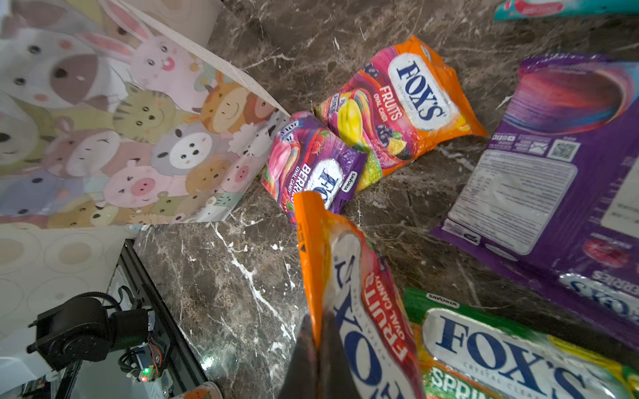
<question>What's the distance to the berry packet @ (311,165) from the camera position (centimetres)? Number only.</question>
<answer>24.1</answer>
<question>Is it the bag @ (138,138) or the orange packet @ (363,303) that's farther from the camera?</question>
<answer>bag</answer>
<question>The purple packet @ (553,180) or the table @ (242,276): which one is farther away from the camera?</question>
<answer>table</answer>
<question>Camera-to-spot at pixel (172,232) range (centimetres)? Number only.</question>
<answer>50.0</answer>
